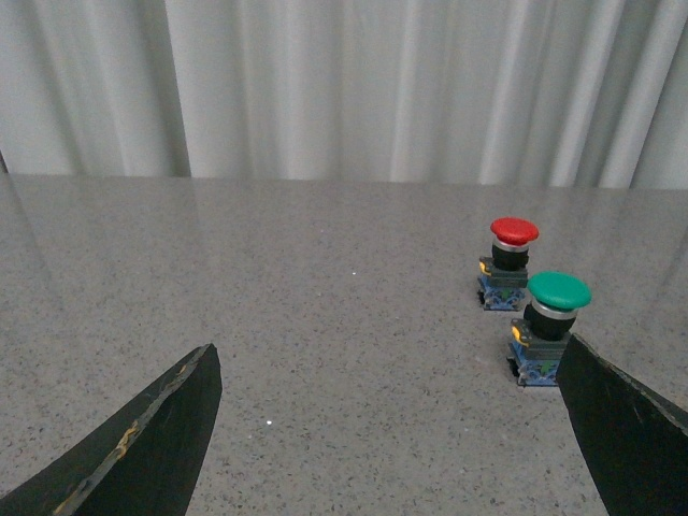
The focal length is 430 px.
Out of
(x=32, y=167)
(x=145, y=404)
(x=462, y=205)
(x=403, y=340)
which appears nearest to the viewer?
(x=145, y=404)

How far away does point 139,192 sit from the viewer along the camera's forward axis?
0.623m

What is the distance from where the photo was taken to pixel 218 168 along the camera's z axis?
68.5cm

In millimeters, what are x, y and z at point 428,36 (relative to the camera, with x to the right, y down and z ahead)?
(115, -310, 579)

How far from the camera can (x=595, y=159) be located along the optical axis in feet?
2.194

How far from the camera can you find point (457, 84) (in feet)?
2.042

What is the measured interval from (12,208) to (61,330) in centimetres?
33.2

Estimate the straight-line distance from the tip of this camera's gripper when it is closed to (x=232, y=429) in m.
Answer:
0.199

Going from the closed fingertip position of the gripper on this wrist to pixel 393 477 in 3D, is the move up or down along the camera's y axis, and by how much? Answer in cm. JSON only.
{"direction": "down", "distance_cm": 10.0}

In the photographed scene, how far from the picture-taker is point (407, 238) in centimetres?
50.6

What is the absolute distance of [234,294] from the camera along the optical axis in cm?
39.7

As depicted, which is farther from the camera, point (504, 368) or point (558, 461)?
point (504, 368)

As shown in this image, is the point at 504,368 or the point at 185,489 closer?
the point at 185,489

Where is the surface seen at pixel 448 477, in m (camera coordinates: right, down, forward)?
(0.059, 0.119, 0.238)

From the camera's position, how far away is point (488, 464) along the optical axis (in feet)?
0.806

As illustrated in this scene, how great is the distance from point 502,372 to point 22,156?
773 mm

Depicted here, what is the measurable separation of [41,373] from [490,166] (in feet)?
2.010

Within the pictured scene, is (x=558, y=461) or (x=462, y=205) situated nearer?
(x=558, y=461)

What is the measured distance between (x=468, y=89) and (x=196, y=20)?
0.392m

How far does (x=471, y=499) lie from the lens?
0.745 feet

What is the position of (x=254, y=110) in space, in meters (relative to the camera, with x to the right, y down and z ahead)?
(-0.137, -0.236, 0.654)

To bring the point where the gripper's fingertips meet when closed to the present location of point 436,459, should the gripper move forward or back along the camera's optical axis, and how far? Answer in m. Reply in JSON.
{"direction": "forward", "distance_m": 0.146}

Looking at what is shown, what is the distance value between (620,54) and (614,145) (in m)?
0.126

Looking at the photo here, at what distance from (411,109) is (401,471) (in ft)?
1.692

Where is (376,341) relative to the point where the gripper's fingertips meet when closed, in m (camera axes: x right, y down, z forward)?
(0.016, 0.043, 0.239)

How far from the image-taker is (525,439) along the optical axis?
0.859 feet

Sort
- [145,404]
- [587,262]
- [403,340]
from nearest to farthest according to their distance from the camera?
[145,404], [403,340], [587,262]
